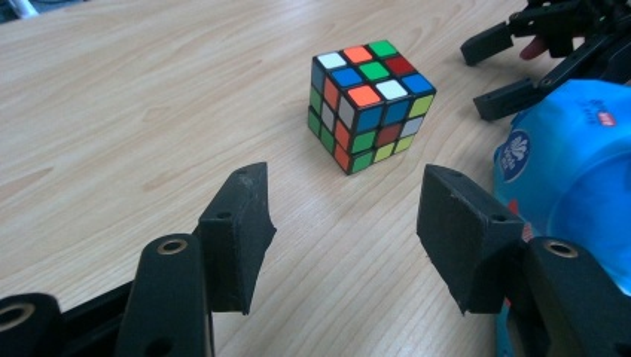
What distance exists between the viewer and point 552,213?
0.479ft

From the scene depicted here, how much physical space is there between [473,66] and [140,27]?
1.043 feet

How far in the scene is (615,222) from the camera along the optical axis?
0.411ft

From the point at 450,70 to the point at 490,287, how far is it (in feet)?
0.879

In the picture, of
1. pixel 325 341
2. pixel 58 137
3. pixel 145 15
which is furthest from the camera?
pixel 145 15

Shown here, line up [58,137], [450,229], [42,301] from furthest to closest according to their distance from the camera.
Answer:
[58,137] > [450,229] > [42,301]

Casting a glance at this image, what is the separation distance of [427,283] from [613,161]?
0.333 ft

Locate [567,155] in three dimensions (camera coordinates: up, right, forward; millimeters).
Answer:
(11, 121, 152)

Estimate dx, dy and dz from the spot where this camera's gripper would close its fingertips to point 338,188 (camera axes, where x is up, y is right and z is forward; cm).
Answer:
(0.0, 0.5, 9.7)

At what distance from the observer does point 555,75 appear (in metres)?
0.219

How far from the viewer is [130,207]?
0.191m

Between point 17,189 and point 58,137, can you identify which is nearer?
point 17,189

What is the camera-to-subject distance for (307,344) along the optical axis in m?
0.154

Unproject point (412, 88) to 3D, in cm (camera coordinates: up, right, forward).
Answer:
(5.2, 5.7, 18.7)

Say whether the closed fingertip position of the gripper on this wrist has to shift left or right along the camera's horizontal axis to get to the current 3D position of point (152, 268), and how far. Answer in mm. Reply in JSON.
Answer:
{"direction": "left", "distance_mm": 42}

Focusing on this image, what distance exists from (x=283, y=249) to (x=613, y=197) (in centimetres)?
15.3

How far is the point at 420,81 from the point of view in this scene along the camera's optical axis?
191mm

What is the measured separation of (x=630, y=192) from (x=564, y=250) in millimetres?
100

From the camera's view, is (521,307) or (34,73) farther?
(34,73)

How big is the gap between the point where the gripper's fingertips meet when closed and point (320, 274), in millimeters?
77

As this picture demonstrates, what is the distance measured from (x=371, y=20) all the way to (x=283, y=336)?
315mm

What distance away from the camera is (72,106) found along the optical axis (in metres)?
0.236

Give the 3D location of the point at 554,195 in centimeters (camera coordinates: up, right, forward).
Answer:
(-0.8, 11.1, 14.8)

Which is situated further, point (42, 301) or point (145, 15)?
point (145, 15)

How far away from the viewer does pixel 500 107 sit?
238mm

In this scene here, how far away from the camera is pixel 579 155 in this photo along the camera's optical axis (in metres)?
0.149

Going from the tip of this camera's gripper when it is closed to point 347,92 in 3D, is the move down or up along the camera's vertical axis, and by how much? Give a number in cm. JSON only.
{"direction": "up", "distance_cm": 5.4}
